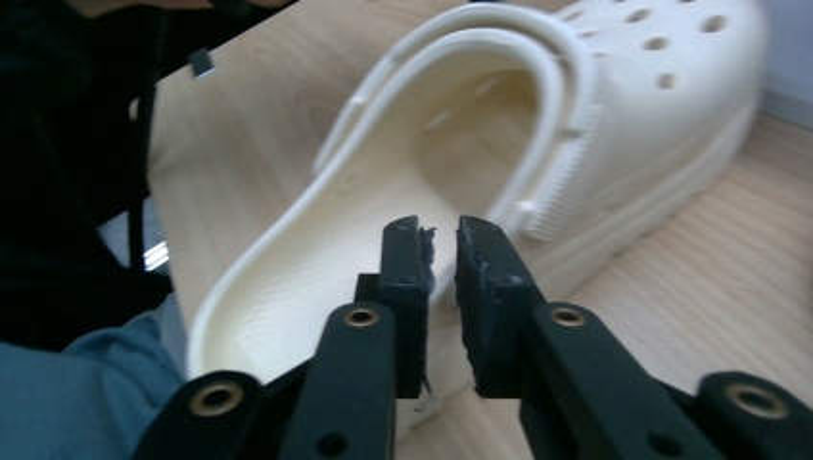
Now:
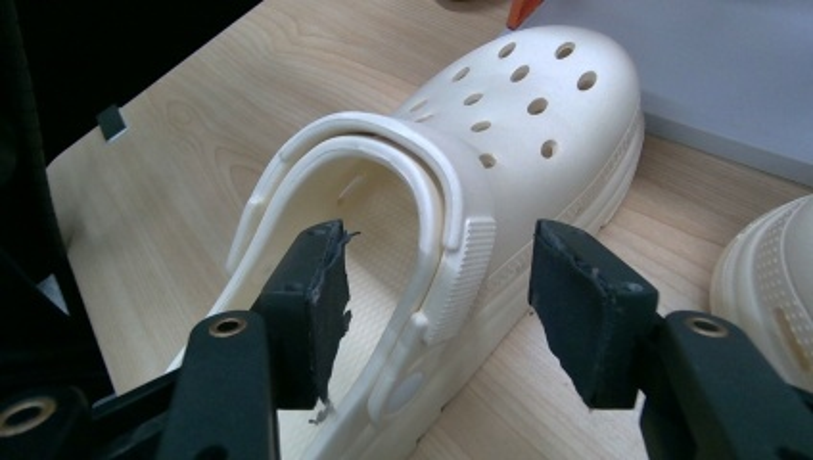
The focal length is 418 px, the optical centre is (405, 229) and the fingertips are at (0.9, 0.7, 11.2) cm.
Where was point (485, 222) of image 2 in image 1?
[608, 120]
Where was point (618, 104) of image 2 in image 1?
[742, 53]
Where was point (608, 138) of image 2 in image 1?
[728, 89]
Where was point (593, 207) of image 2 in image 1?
[691, 170]
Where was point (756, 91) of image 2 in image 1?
out of view
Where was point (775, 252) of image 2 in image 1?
out of view
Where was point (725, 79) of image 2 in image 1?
out of view
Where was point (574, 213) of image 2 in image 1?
[673, 166]
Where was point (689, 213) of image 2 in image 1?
[800, 192]
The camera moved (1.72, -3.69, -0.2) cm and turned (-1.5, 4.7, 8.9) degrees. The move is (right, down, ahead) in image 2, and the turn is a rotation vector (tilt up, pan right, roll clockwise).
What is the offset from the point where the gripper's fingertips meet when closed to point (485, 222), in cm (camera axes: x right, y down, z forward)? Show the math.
Same point in image 1: (608, 120)
Lens distortion: small
Without the rotation = (608, 120) rotated by (1.5, -4.7, -8.9) degrees = (549, 85)
Disparity in y = 85 - 222 = -137 px
Pixels from centre = 85 - 229 = -144 px
Depth = (focal length * move down - pixels from centre * move ahead) / disparity = (418 * (-3.69) - (-144) * (-0.2)) / (-137) = (-1542.42 - 28.8) / (-137) = -1571.22 / (-137) = 11.5 cm
Right of the camera = (x - centre x) * depth / focal length = (485 - 405) * 11.5 / 418 = 2.2 cm
Down from the camera = (y - centre y) * depth / focal length = (222 - 229) * 11.5 / 418 = -0.2 cm
From the fingertips = (right, down, depth) - fingertips = (2.2, -0.2, 11.5) - (0.9, 0.7, 11.2) = (1.3, -0.9, 0.3) cm
Would closing now pinch that exact spot? maybe
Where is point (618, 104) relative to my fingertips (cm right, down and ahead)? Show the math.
Same point in image 1: (742, 53)
Lens distortion: small
Without the rotation = (742, 53) rotated by (1.5, -4.7, -8.9) degrees = (663, 5)
Disparity in y = 5 - 104 = -99 px
Pixels from centre = 5 - 229 = -224 px
Depth = (focal length * move down - pixels from centre * move ahead) / disparity = (418 * (-3.69) - (-224) * (-0.2)) / (-99) = (-1542.42 - 44.8) / (-99) = -1587.22 / (-99) = 16.0 cm
Right of the camera = (x - centre x) * depth / focal length = (618 - 405) * 16.0 / 418 = 8.2 cm
Down from the camera = (y - centre y) * depth / focal length = (104 - 229) * 16.0 / 418 = -4.8 cm
From the fingertips = (right, down, depth) - fingertips = (8.2, -4.8, 16.0) - (0.9, 0.7, 11.2) = (7.3, -5.5, 4.8) cm
Would closing now pinch that exact spot? no
